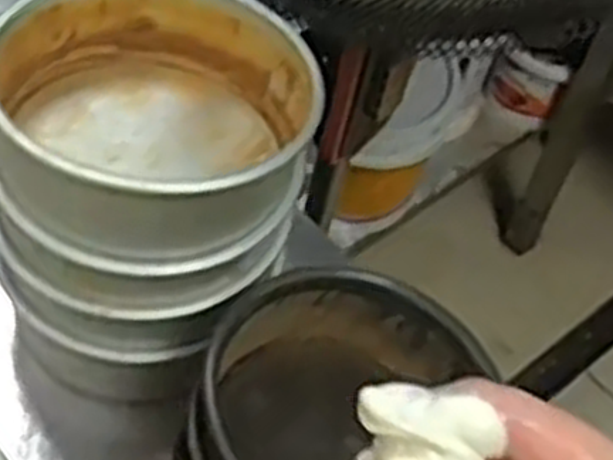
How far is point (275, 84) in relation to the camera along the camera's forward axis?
2.276 feet

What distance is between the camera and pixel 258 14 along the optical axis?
671 millimetres

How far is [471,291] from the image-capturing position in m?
1.770

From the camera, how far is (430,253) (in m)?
1.739

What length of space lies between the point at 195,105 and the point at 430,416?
1.268 feet

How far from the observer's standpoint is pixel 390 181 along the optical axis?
146.6 centimetres

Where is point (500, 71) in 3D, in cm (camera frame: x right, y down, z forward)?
(28.4, -23.6, 167.5)

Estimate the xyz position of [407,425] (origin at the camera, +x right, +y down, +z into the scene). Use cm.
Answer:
(3.3, 6.4, 38.0)

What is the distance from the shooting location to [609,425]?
1.808 m

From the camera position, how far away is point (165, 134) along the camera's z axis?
0.682 m

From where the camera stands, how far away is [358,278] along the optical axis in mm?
651

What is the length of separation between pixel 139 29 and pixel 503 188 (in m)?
1.381

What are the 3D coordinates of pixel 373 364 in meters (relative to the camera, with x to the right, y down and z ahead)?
(0.039, 0.081, 0.690)

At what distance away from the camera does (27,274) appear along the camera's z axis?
649mm
